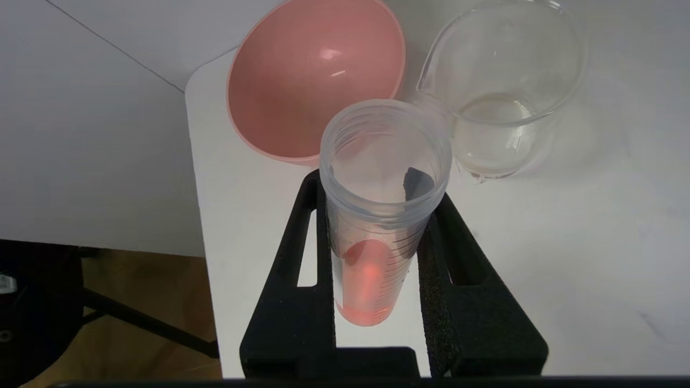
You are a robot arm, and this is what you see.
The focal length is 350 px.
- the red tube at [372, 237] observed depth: 9.8 cm
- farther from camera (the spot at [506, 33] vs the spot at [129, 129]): the spot at [129, 129]
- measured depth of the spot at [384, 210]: 8.9 cm
